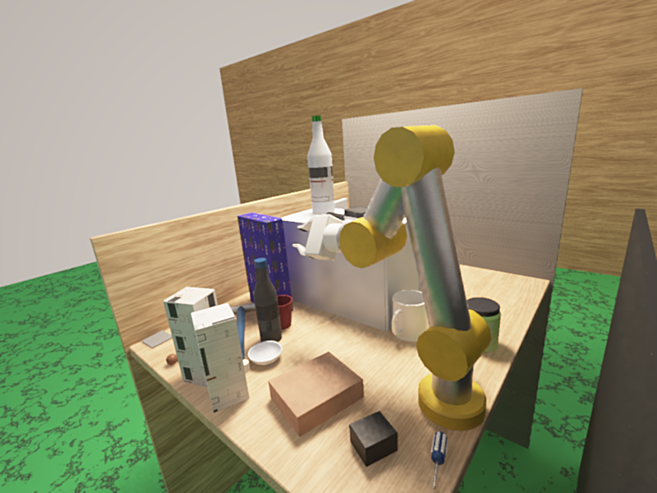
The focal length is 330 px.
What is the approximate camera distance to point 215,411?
25.97 inches

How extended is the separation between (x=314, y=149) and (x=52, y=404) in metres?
2.022

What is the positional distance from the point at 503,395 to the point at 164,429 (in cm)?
127.4

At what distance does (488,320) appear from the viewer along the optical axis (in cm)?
74.5

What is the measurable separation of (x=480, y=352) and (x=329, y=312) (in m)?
0.523

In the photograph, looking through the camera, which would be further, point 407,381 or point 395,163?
point 407,381

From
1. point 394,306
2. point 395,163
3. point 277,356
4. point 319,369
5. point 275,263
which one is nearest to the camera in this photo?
point 395,163

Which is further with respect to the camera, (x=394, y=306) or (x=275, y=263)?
(x=275, y=263)

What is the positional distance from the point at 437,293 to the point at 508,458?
120.4 cm

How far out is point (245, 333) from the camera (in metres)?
0.936

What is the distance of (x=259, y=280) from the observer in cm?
83.2

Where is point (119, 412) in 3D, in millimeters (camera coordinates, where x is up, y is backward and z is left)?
(-860, -1688, 1081)

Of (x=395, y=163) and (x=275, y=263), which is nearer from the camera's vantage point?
(x=395, y=163)

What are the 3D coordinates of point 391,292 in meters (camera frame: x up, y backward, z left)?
(-0.122, -0.874, -0.168)

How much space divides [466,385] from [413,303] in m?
0.334

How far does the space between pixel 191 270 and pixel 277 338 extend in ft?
1.200

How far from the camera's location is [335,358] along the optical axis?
28.55 inches

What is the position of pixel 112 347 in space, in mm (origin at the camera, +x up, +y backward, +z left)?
(-703, -2282, 1513)

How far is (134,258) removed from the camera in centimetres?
88.7

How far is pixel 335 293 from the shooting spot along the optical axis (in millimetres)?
974

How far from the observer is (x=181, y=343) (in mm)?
713

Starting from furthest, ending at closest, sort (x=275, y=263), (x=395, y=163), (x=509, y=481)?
1. (x=509, y=481)
2. (x=275, y=263)
3. (x=395, y=163)

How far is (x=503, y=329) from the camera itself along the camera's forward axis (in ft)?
2.837
